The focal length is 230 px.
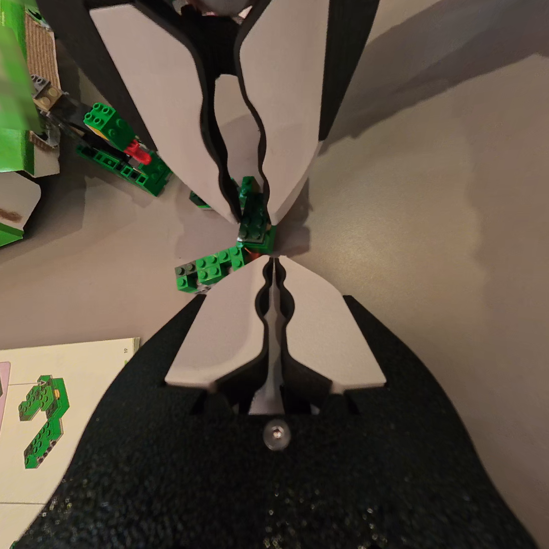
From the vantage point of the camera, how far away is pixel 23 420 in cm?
16.0

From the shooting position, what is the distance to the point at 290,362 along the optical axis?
0.230 feet

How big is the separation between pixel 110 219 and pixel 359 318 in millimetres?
209

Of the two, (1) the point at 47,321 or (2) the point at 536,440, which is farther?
(1) the point at 47,321

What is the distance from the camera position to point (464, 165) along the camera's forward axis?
0.508 feet

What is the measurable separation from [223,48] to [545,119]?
0.210 metres

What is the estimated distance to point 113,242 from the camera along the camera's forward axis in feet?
0.611

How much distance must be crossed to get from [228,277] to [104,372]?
0.127 meters

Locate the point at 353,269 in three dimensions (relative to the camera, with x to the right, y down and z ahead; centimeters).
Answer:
(5.2, -0.3, 15.1)

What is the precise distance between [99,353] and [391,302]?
19.9 centimetres

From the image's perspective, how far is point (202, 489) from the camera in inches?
1.65

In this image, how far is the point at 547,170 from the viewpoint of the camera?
145mm

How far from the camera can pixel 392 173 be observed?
162mm

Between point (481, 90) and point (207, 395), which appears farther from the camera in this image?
point (481, 90)

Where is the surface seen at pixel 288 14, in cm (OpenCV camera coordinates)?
(0.4, -7.2, 6.4)

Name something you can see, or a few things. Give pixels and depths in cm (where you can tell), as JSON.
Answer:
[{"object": "green cardboard box", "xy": [12, 89]}, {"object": "open instruction booklet", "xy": [59, 416], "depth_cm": 15.7}]

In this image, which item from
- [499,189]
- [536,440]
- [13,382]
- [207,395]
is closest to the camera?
[207,395]

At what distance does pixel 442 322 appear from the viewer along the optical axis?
135 mm
